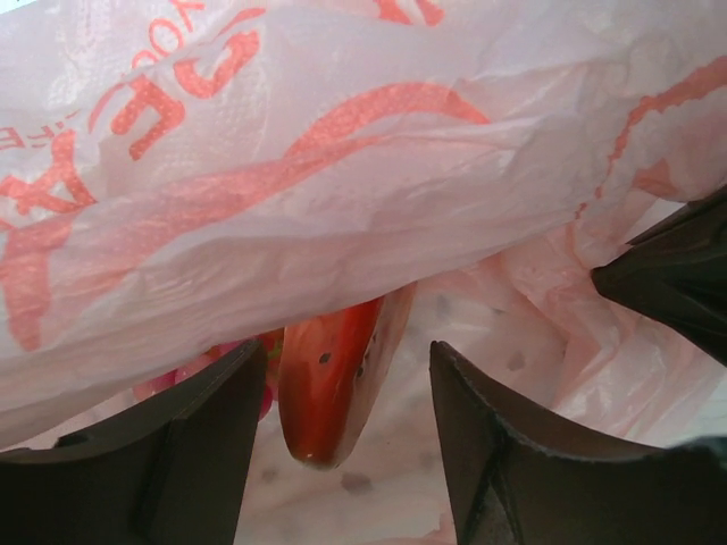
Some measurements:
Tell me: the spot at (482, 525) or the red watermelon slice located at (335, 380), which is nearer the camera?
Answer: The spot at (482, 525)
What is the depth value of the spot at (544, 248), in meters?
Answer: 0.16 m
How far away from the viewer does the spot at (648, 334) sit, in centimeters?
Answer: 17 cm
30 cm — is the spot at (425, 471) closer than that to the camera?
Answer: Yes
